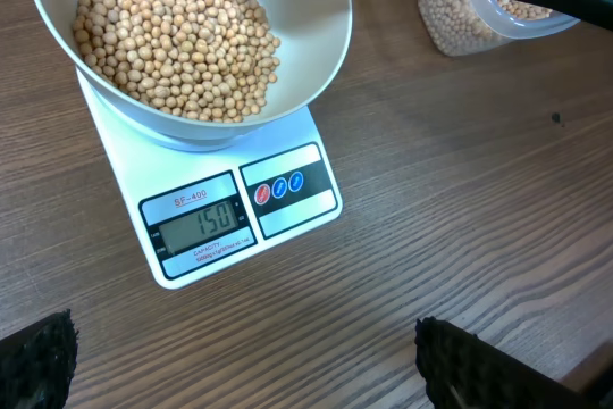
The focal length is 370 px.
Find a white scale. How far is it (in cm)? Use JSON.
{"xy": [223, 199], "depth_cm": 25.6}
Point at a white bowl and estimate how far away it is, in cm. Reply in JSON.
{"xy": [311, 23], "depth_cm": 23.9}
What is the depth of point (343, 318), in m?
0.289
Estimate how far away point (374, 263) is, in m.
0.306
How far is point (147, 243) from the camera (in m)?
0.237
